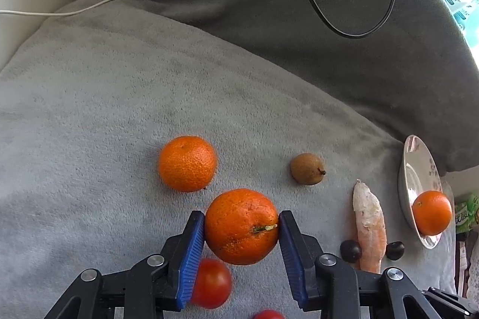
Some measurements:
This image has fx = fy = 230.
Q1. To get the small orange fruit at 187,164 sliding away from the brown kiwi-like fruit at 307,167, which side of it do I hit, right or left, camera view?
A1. right

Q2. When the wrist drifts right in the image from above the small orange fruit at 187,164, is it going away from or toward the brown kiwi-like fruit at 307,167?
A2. toward

